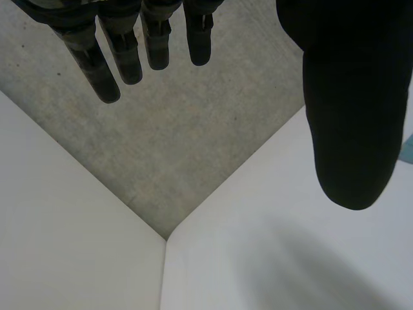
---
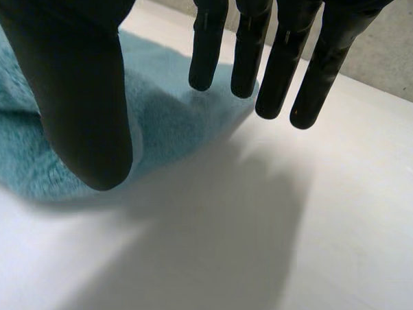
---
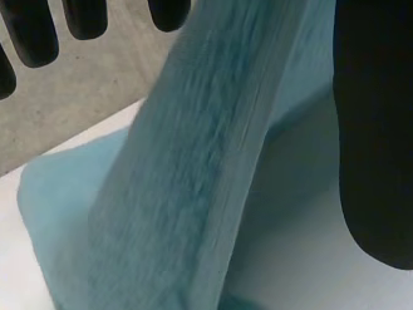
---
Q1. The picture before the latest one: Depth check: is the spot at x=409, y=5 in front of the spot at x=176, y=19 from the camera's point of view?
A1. yep

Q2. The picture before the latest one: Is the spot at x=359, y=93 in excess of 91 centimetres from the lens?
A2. nope

